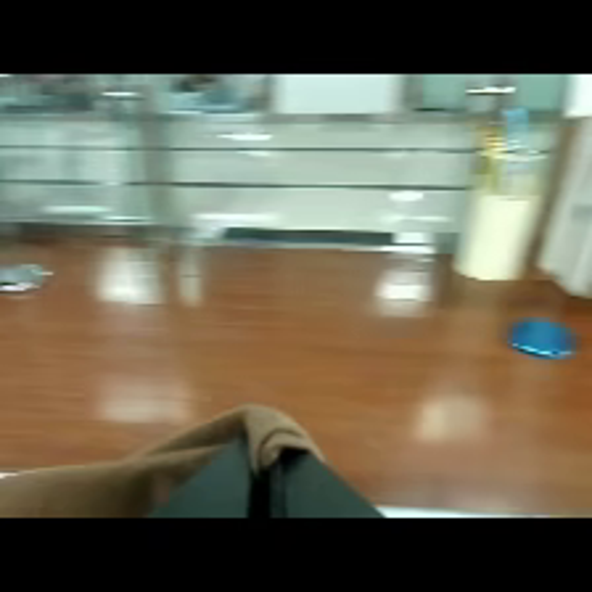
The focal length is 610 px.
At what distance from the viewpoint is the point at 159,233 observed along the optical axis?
114.1 cm

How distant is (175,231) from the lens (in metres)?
1.14

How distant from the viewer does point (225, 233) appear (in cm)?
112.4

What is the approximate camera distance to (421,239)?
1.07 m

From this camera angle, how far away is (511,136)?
0.92 m

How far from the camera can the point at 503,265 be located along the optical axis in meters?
0.96

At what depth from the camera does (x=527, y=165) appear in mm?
883

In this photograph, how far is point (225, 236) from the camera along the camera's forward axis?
1.12 meters
